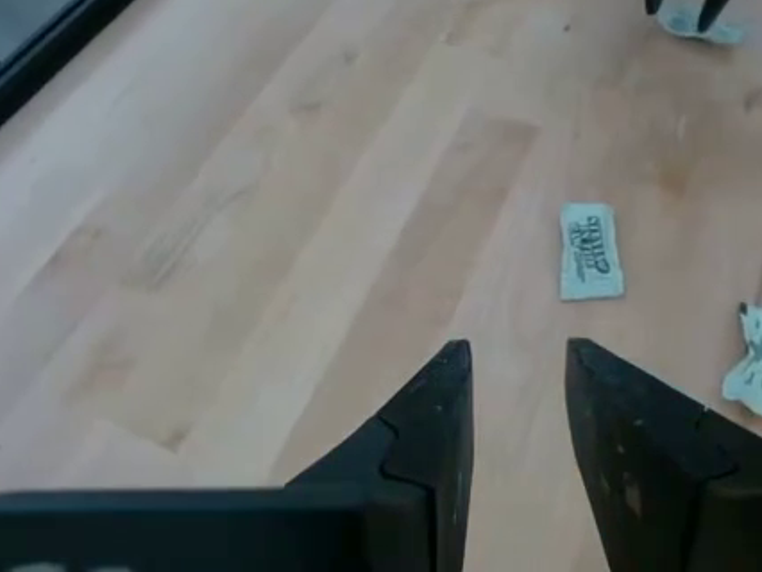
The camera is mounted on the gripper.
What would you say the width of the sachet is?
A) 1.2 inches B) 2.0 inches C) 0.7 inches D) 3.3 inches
A

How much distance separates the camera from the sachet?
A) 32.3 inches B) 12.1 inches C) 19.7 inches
B

